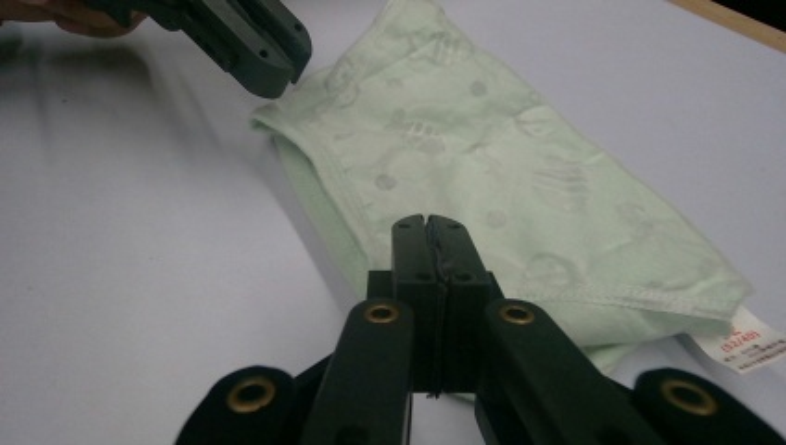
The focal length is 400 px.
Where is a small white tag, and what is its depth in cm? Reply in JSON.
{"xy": [746, 338], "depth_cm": 11.3}
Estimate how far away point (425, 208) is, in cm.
16.6
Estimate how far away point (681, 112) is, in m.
0.230
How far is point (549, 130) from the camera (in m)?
0.186
